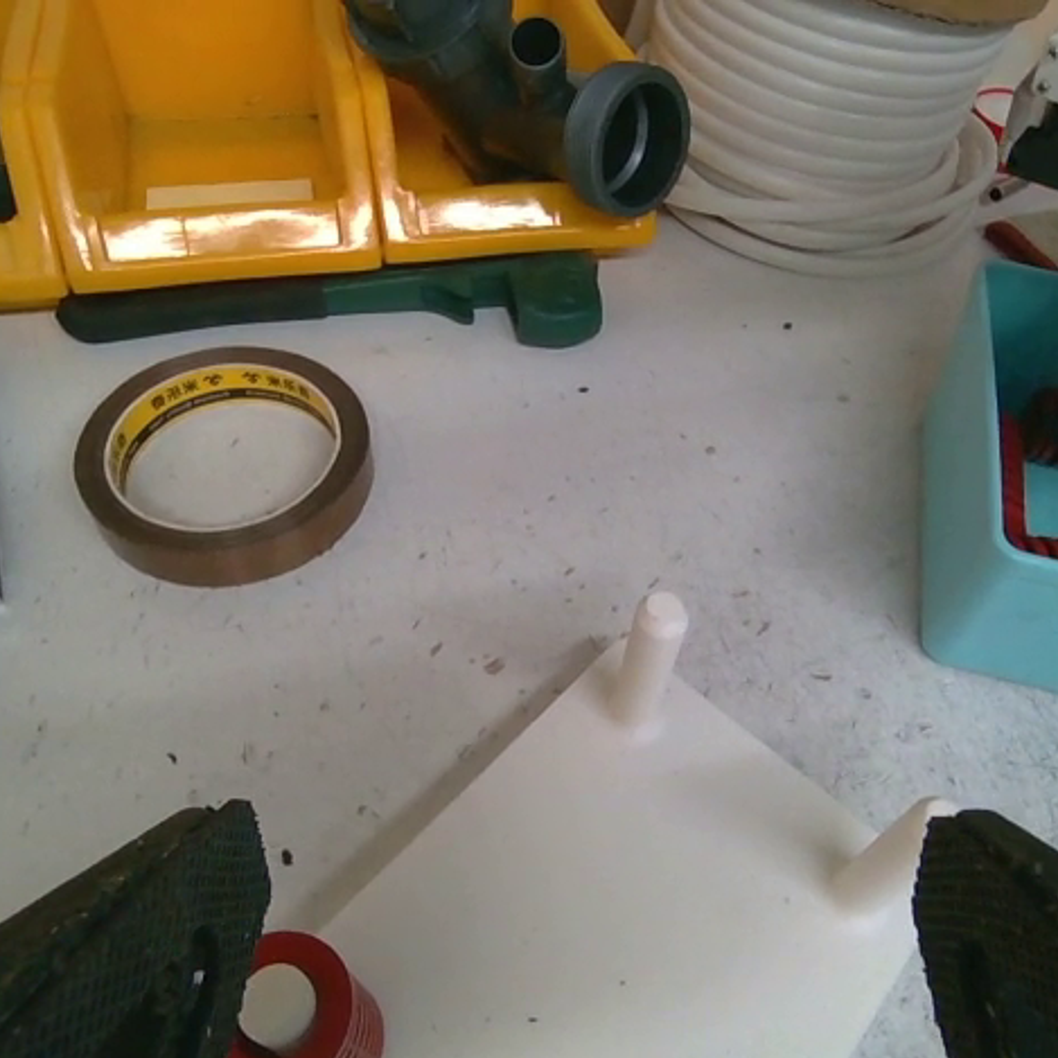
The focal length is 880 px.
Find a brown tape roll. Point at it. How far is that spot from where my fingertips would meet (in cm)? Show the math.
Where the fingertips would meet: at (600, 861), depth ≈ 9.5 cm
Brown tape roll: at (256, 551), depth ≈ 28.7 cm
Forward = object depth - fingertip depth = 28.7 - 9.5 = 19.2 cm
Right of the fingertips ≈ -11.1 cm
Down from the fingertips ≈ -3.4 cm
Straight-line distance = √(forward² + right² + down²) = √(19.2² + (-11.1)² + (-3.4)²) = 22.4 cm
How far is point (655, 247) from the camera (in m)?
0.43
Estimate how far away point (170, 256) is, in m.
0.34
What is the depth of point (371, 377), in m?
0.36
